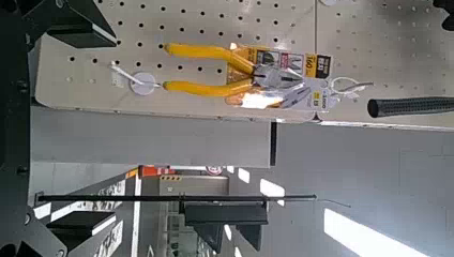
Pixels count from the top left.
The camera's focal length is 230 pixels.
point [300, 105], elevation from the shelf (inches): 2.8
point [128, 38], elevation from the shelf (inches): 0.0
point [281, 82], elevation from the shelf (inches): 3.4
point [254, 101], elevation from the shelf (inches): 3.0
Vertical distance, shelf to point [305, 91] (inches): 2.9
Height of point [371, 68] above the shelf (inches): 0.0
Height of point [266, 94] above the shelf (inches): 3.1
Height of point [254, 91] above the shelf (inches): 3.2
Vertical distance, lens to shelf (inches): 13.2
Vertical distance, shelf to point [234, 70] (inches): 3.2
